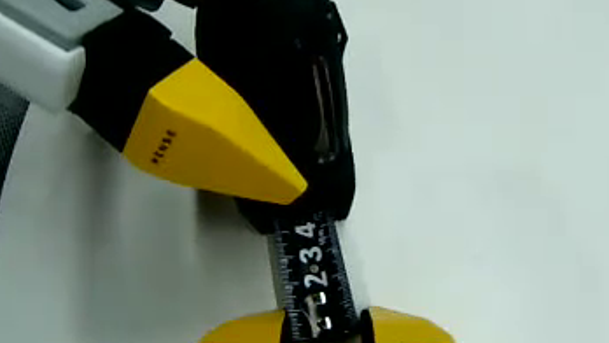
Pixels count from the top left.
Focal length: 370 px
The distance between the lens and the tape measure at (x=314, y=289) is 12 cm.
